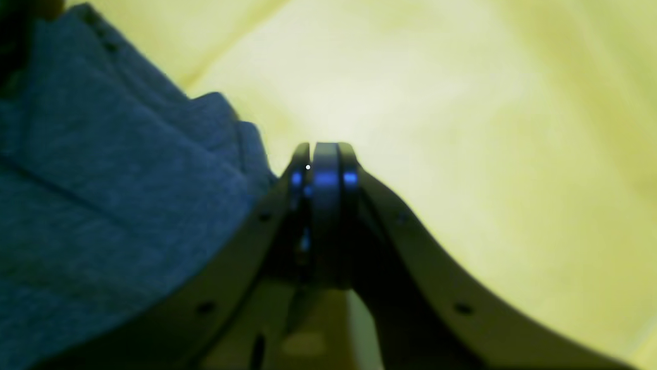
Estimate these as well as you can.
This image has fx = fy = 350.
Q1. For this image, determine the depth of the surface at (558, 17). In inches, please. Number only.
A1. 6.8

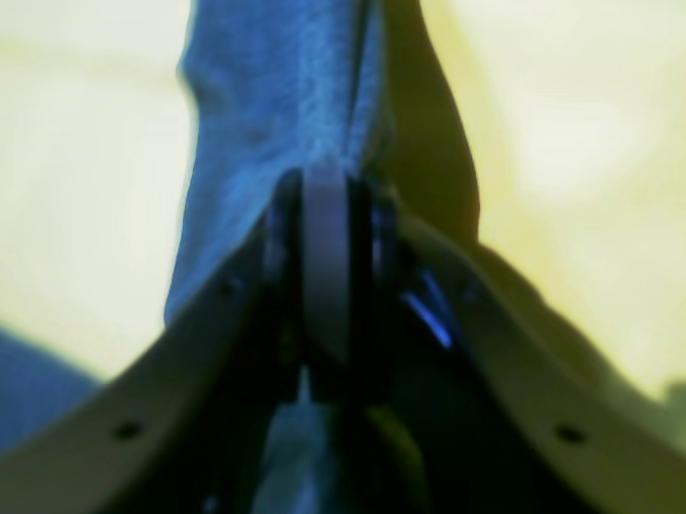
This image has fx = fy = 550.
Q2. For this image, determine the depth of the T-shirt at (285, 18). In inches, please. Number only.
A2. 6.8

